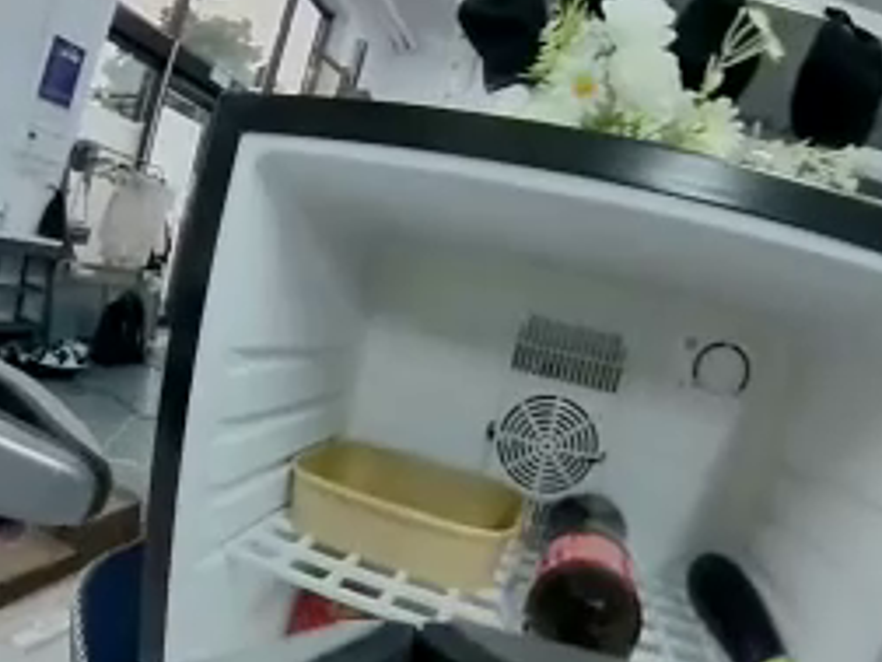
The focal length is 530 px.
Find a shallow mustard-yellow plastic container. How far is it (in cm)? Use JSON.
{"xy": [421, 516], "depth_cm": 32.3}
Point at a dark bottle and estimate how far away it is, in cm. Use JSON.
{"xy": [582, 597], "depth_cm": 23.6}
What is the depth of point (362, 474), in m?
0.414
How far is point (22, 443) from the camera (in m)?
0.148
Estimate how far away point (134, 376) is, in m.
3.568
